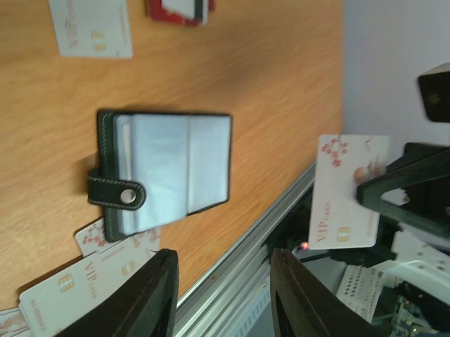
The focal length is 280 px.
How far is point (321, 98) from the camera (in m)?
0.52
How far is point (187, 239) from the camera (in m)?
0.29
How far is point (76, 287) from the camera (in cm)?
20.4
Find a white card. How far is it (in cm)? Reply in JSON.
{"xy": [350, 159], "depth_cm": 19.3}
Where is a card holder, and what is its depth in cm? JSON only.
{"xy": [163, 172], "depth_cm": 23.6}
